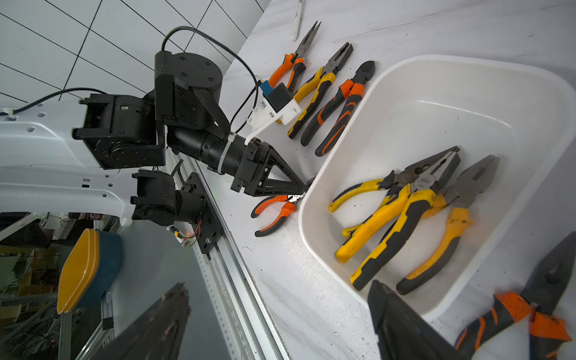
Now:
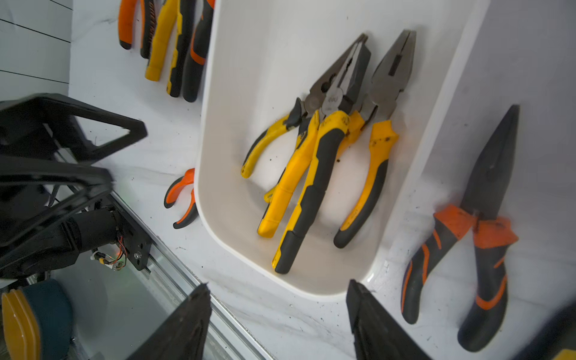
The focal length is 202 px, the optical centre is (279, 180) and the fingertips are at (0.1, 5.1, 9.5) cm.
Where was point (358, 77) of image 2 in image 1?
[449, 173]
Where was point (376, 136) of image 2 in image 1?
[455, 216]
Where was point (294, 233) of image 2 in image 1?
[376, 261]
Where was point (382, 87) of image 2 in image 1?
[466, 185]
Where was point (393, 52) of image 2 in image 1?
[479, 165]
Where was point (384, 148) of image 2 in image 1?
[459, 227]
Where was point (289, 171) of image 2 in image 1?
[376, 218]
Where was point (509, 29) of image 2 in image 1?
out of view
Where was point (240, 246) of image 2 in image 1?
[324, 258]
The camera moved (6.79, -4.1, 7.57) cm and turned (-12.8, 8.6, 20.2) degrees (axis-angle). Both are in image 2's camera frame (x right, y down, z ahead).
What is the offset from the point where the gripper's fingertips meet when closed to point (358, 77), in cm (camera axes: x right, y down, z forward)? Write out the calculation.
Same point in image 1: (449, 173)
Lens distortion: small
Corrected for the turn = (449, 173) rotated by (12.8, -8.6, -20.2) degrees = (392, 79)
Shift in x = 392 - 358 = 34 px
Pixels from centre = 392 - 279 = 113 px
Depth = (focal length · move right - pixels from centre · move ahead) / shift = (202 · 6.79 - 113 · 7.57) / 34 = (1371.58 - 855.41) / 34 = 516.17 / 34 = 15.2 cm
Right of the camera ≈ 5.9 cm
Down from the camera ≈ -7.2 cm
From the fingertips = (right, down, depth) - fingertips = (5.9, -7.2, 15.2) - (0.1, 5.1, 9.5) = (5.8, -12.3, 5.7) cm
Between the fingers? no
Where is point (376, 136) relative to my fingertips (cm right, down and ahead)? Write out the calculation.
Same point in image 1: (455, 216)
Lens distortion: small
Corrected for the turn = (455, 216) rotated by (12.8, -8.6, -20.2) degrees = (404, 118)
Shift in x = 404 - 376 = 28 px
Pixels from centre = 404 - 279 = 125 px
Depth = (focal length · move right - pixels from centre · move ahead) / shift = (202 · 6.79 - 125 · 7.57) / 28 = (1371.58 - 946.25) / 28 = 425.33 / 28 = 15.2 cm
Right of the camera ≈ 7.3 cm
Down from the camera ≈ -3.1 cm
From the fingertips = (right, down, depth) - fingertips = (7.3, -3.1, 15.2) - (0.1, 5.1, 9.5) = (7.2, -8.2, 5.7) cm
Between the fingers? no
